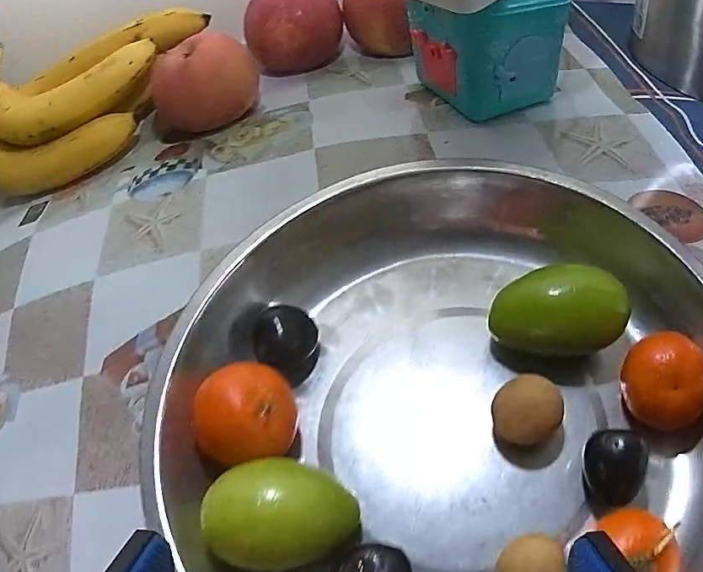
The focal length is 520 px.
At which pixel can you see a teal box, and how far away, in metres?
(488,46), 0.254 metres

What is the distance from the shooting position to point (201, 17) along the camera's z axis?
1.138 ft

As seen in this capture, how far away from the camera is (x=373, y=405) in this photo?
201mm

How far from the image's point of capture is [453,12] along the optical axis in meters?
0.243

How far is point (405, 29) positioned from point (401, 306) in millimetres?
227

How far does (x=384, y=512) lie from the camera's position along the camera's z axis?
0.574ft

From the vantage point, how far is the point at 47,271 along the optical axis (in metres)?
0.286

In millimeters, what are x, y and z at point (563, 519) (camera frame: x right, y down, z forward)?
(77, 81, 161)

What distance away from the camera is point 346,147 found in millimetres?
299

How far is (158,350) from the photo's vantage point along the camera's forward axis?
0.235 meters

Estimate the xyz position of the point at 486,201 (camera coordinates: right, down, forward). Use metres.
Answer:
(0.061, -0.040, 0.230)

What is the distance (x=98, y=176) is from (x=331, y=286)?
0.728 ft

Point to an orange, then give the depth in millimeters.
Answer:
(640, 544), 124 millimeters

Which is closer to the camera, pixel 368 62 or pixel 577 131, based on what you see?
pixel 577 131

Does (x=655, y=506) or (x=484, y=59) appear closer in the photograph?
(x=655, y=506)

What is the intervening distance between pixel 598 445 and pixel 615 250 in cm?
9.2

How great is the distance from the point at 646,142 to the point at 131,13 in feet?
1.357

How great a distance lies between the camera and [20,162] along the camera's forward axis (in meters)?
0.330

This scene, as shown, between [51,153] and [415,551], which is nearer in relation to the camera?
[415,551]
